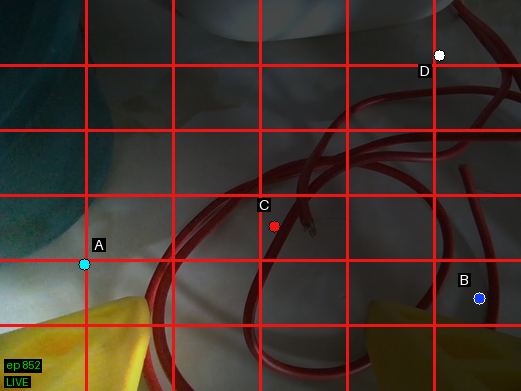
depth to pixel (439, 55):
14.7 cm
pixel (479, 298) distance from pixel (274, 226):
7.8 cm
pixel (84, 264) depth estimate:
10.6 cm
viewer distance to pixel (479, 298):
11.4 cm
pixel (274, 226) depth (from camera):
11.5 cm
